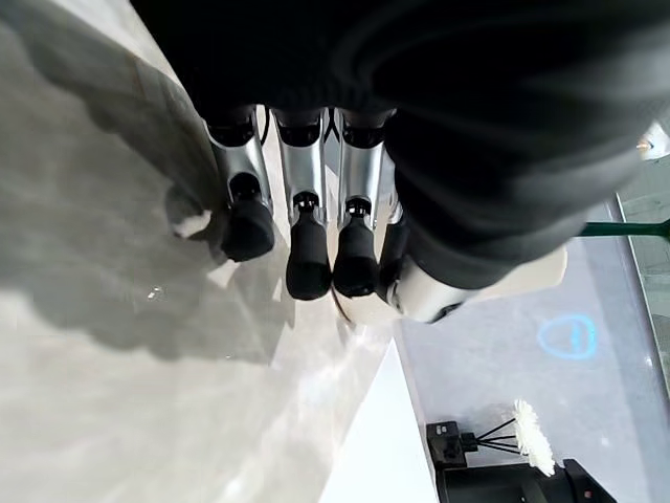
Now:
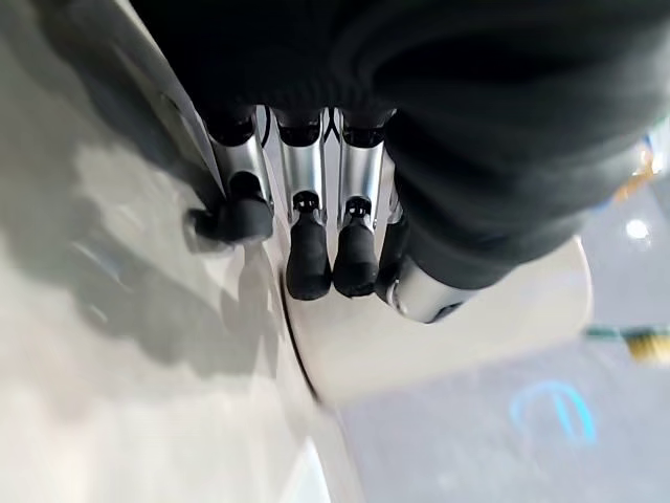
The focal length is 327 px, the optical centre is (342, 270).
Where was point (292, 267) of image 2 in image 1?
on the gripper
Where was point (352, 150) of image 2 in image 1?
on the gripper
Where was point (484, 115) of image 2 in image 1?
on the gripper
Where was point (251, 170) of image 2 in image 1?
on the gripper
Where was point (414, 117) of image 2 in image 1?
on the gripper
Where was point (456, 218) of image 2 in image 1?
on the gripper
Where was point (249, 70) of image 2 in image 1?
on the gripper
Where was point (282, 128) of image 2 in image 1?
on the gripper
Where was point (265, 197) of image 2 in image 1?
on the gripper
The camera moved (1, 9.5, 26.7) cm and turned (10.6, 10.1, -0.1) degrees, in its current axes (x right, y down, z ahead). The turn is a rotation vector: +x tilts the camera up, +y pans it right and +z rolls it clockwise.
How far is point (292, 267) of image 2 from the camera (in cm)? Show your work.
Same point in image 1: it moves with the camera, so can't triangulate
Depth ~ 13.0 cm
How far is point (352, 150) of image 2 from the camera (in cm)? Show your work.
Same point in image 1: it moves with the camera, so can't triangulate
Depth ~ 11.9 cm
